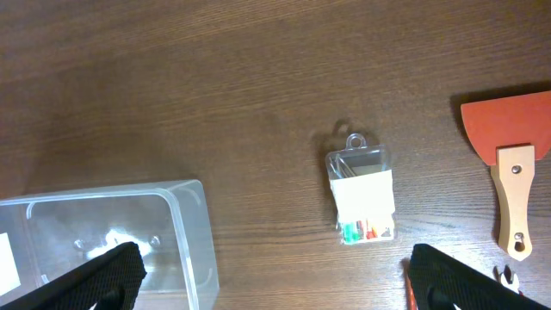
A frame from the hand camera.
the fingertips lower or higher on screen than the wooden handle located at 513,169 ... lower
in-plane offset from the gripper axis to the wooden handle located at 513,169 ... right by 259 mm / down by 68 mm
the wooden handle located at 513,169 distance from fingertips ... 331 mm
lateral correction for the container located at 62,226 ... left
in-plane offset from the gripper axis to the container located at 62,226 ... left by 311 mm / down by 194 mm
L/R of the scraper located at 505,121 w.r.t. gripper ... right
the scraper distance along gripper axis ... 211 mm
